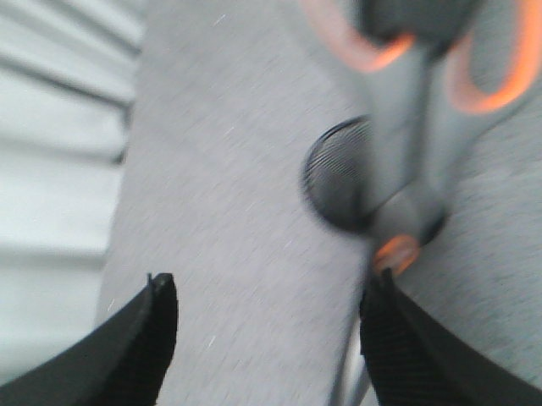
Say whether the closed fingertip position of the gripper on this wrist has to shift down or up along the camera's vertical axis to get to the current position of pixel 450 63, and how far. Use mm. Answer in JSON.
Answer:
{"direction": "up", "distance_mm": 89}

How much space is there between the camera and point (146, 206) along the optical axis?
540mm

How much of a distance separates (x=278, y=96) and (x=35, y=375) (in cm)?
43.4

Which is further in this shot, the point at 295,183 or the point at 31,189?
the point at 31,189

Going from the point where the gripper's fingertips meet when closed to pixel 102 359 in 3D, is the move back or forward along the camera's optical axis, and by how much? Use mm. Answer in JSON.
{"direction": "back", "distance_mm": 45}

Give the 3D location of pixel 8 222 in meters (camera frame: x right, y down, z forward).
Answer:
(-0.287, 0.040, 0.459)

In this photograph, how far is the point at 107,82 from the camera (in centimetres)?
61.3

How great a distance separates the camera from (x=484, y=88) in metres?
0.356

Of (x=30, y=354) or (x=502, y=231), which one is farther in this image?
(x=30, y=354)

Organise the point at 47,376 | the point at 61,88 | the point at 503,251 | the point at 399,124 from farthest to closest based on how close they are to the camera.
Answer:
the point at 61,88, the point at 503,251, the point at 399,124, the point at 47,376

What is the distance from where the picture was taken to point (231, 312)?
42.4 cm

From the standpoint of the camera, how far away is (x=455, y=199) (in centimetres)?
34.0

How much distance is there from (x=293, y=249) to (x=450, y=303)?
0.147m

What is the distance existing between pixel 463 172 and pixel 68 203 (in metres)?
0.440

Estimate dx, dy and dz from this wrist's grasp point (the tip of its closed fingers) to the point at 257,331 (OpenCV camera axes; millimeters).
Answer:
(-14, 107, 286)

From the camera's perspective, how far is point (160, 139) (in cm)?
56.4

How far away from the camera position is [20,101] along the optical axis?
51.4 centimetres

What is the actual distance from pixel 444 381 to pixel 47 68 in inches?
23.66

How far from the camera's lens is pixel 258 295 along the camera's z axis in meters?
0.413

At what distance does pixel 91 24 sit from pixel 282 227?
440 mm

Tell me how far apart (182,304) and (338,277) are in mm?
187

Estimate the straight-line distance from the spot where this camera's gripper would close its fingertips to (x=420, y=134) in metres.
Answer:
0.137

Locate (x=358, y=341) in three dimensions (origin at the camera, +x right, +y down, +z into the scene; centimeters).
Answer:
(6.5, 11.6, 31.4)

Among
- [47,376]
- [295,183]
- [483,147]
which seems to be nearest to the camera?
[47,376]

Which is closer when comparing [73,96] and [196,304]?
[196,304]

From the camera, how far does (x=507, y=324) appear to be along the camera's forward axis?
0.977 ft

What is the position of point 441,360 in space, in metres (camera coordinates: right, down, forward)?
(0.030, 0.031, 0.074)
